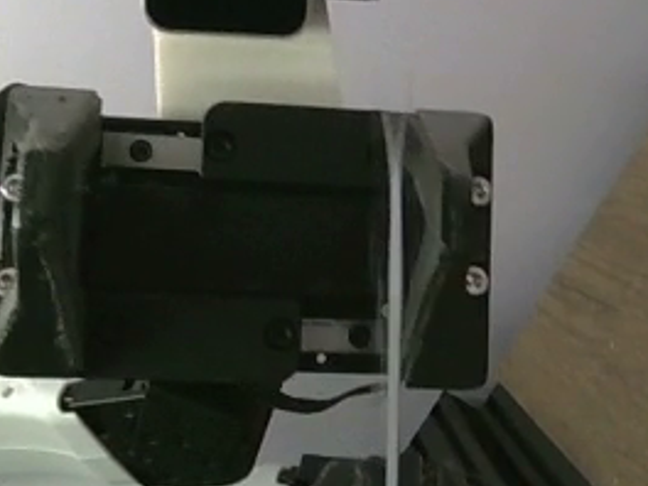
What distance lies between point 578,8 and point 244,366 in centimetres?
59.9

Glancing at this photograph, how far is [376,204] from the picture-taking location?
0.791 ft

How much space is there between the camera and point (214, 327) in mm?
234

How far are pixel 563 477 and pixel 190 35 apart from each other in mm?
414

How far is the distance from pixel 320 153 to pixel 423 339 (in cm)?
5.6

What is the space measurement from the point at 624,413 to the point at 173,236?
1.242 feet

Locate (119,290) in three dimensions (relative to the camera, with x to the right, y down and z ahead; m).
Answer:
(-0.049, 0.011, 0.235)

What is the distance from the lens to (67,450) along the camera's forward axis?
421 mm

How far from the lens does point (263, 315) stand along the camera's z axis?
0.235 meters

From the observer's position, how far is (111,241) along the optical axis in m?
0.236

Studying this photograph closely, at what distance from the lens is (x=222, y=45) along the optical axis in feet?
0.798

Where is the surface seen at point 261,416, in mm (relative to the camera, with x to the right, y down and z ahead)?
(-23, 63, 360)

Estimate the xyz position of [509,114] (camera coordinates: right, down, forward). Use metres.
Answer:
(0.149, -0.103, 0.756)

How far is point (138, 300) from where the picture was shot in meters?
0.233

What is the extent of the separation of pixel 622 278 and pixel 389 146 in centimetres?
42.9

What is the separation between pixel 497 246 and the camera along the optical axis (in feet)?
2.543

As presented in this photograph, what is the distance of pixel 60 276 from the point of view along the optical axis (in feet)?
0.605

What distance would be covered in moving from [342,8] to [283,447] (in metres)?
0.352
